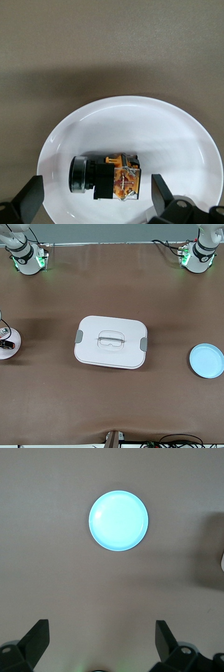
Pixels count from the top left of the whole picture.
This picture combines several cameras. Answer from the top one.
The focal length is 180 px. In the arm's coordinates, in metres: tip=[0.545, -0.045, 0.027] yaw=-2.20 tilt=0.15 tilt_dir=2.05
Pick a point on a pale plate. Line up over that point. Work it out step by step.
Pale plate: pixel (146, 124)
Spot straight below the gripper: (98, 173)
Gap right in the picture ≈ 0.046 m
Gap up in the picture ≈ 0.040 m
Picture right, in the arm's axes = (cos(yaw), sin(yaw)) = (cos(-2.20), sin(-2.20)) = (-0.589, -0.808)
Picture up, in the arm's axes = (-sin(yaw), cos(yaw)) = (0.808, -0.589)
Move = gap right · picture right + gap up · picture up = 0.046 · (-0.589, -0.808) + 0.040 · (0.808, -0.589) = (0.005, -0.061) m
New position = tip + move = (0.545, -0.045) + (0.005, -0.061) = (0.550, -0.106) m
Length of the move = √(0.005² + (-0.061)²) = 0.061 m
Lined up to begin with (within 0.02 m)? 0.061 ≥ 0.02, so no
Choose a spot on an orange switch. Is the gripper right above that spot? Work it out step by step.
Orange switch: pixel (105, 179)
Spot straight below the gripper: (98, 173)
Gap right in the picture ≈ 0.008 m
Gap up in the picture ≈ -0.006 m
Picture right, in the arm's axes = (cos(yaw), sin(yaw)) = (cos(-2.20), sin(-2.20)) = (-0.589, -0.808)
Picture up, in the arm's axes = (-sin(yaw), cos(yaw)) = (0.808, -0.589)
Move = gap right · picture right + gap up · picture up = 0.008 · (-0.589, -0.808) + (-0.006) · (0.808, -0.589) = (-0.010, -0.003) m
New position = tip + move = (0.545, -0.045) + (-0.010, -0.003) = (0.535, -0.048) m
Length of the move = √((-0.010)² + (-0.003)²) = 0.010 m
Lined up (within 0.02 m)? 0.010 < 0.02, so yes
